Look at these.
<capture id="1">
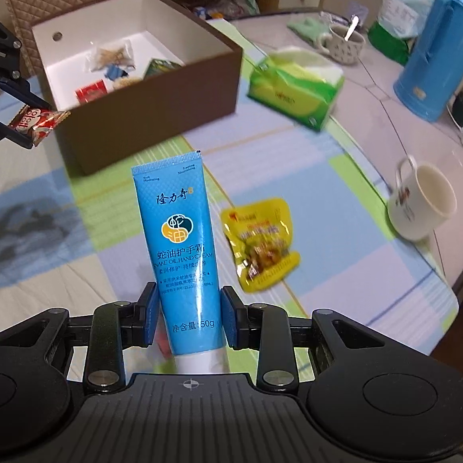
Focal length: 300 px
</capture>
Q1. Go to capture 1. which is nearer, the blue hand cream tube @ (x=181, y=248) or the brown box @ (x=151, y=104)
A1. The blue hand cream tube

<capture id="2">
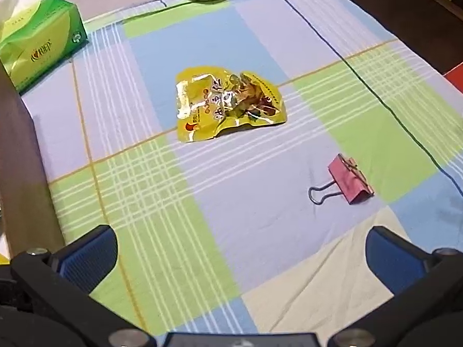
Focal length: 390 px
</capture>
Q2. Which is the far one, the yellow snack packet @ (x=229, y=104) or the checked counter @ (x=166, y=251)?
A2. The yellow snack packet

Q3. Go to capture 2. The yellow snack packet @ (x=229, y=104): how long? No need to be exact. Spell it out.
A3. Four inches

